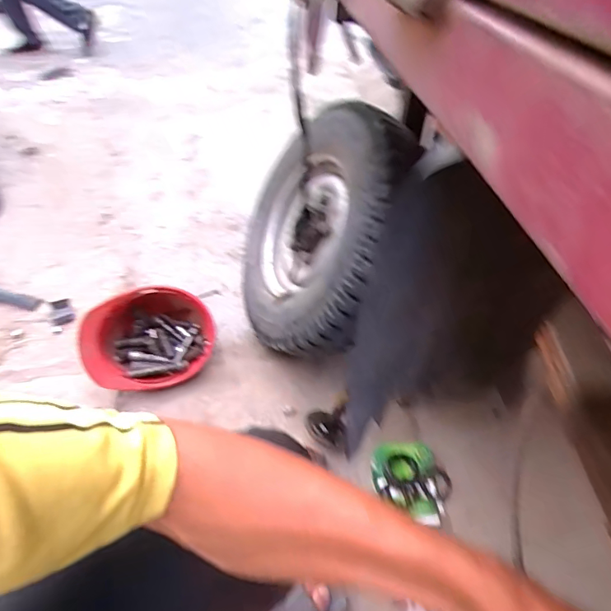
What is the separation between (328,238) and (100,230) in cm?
94.7

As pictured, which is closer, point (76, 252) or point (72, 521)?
point (72, 521)

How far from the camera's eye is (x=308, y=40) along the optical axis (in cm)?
80.8

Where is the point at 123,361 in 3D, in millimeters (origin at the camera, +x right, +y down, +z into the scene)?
(-418, 128, 1086)

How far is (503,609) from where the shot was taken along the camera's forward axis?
273 mm

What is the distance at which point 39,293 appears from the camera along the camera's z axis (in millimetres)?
1397

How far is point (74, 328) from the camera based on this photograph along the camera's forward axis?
1.253 meters

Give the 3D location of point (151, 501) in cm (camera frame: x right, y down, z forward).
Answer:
(-10.3, 13.1, 31.5)

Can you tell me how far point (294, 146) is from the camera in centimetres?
116.0

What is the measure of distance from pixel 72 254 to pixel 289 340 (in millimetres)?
971

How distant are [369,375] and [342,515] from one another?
0.346 feet

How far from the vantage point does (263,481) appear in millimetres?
328

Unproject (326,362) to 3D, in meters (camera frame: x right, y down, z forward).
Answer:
(0.048, 0.131, 1.079)

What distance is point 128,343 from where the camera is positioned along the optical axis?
111.2 cm

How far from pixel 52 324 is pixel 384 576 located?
1.201m

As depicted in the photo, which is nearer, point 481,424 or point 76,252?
point 481,424

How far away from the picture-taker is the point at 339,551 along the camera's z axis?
31.1 centimetres

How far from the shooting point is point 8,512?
24.0 centimetres

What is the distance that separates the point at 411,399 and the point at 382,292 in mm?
760

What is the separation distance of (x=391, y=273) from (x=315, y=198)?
0.807 metres

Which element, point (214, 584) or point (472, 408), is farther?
point (472, 408)

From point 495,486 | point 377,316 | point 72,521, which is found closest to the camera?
point 72,521

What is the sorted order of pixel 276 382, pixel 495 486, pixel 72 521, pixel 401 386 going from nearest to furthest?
pixel 72 521, pixel 401 386, pixel 495 486, pixel 276 382
